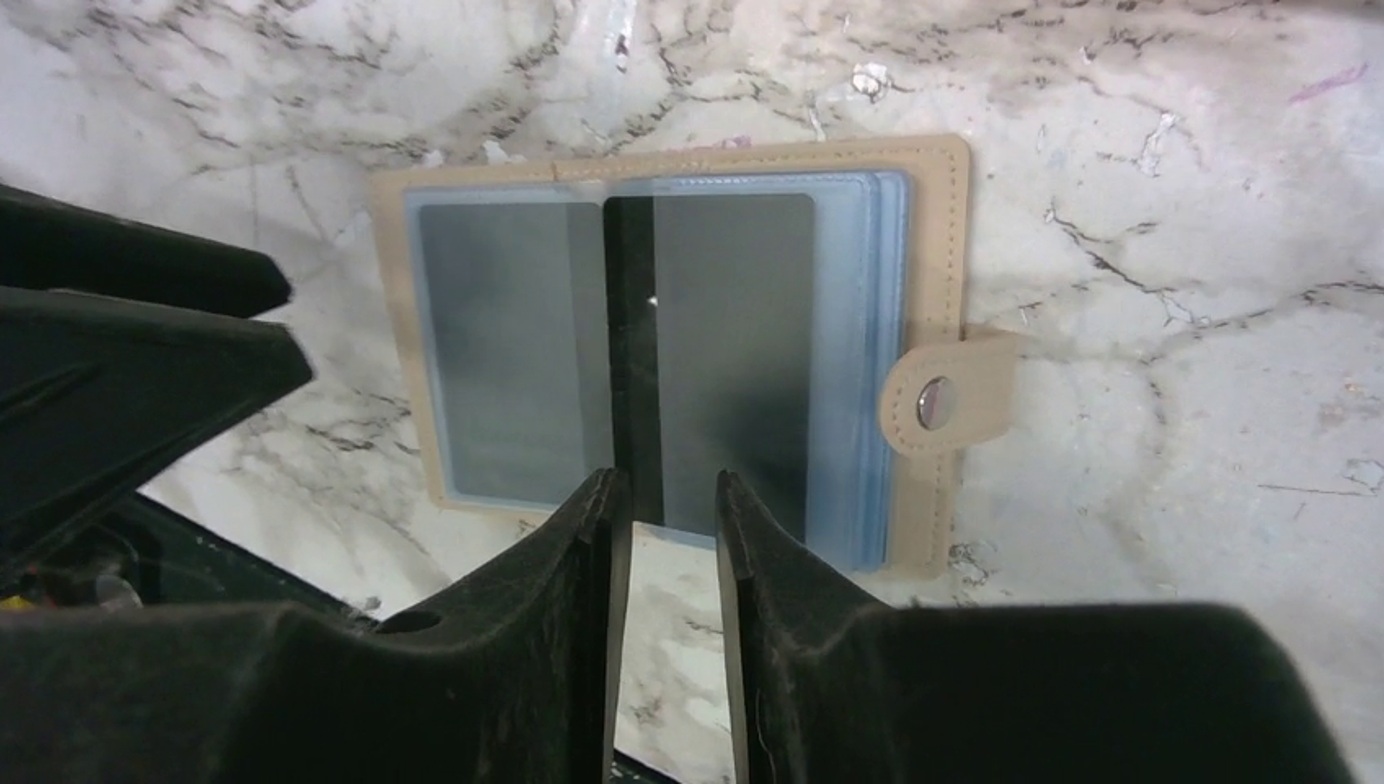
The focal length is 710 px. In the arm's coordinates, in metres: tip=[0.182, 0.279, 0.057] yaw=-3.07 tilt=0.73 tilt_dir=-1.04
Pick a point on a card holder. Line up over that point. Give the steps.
Card holder: at (929, 162)
Going straight down, the gripper lands at: (726, 440)
Gap right in the picture ≈ 0.046 m
Gap up in the picture ≈ 0.066 m
Picture right, in the arm's axes = (cos(yaw), sin(yaw)) = (cos(-3.07), sin(-3.07)) = (-0.997, -0.072)
Picture up, in the arm's axes = (-sin(yaw), cos(yaw)) = (0.072, -0.997)
Move = gap right × picture right + gap up × picture up = 0.046 × (-0.997, -0.072) + 0.066 × (0.072, -0.997) = (-0.041, -0.069) m
New position = tip + move = (0.182, 0.279) + (-0.041, -0.069) = (0.141, 0.210) m
Length of the move = √((-0.041)² + (-0.069)²) = 0.080 m
Already lined up (within 0.02 m)? 0.080 ≥ 0.02, so no
